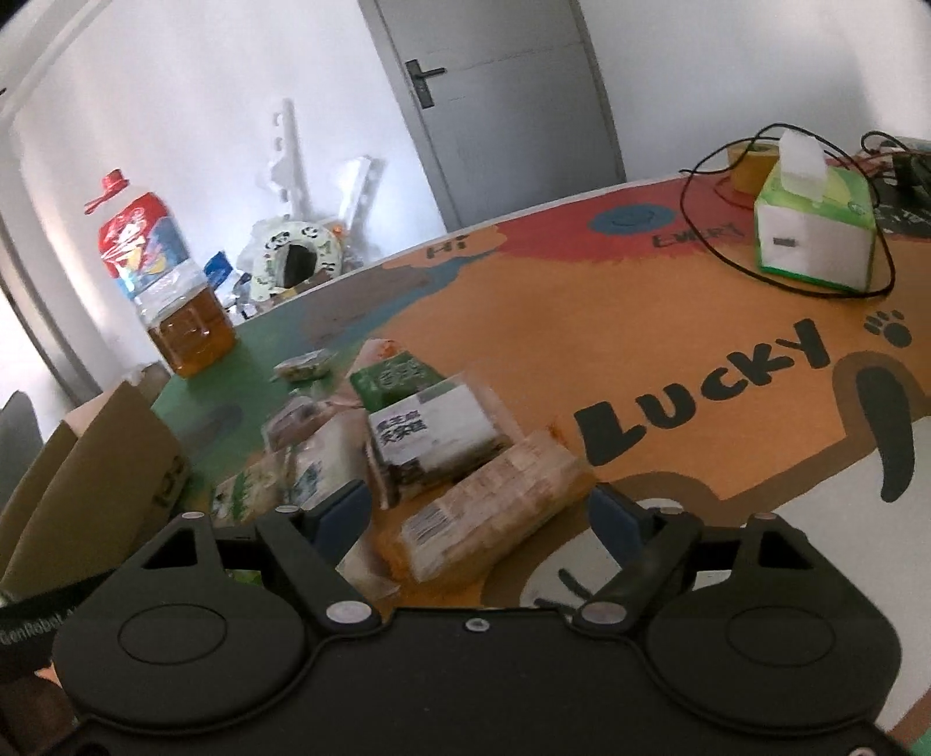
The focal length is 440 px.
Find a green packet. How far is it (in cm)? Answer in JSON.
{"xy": [383, 384], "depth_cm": 26.2}
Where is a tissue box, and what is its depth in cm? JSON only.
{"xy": [822, 242], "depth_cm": 21.9}
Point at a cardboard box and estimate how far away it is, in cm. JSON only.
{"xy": [131, 468], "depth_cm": 23.9}
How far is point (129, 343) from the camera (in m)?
2.016
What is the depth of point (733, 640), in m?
0.045
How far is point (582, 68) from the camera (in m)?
1.461
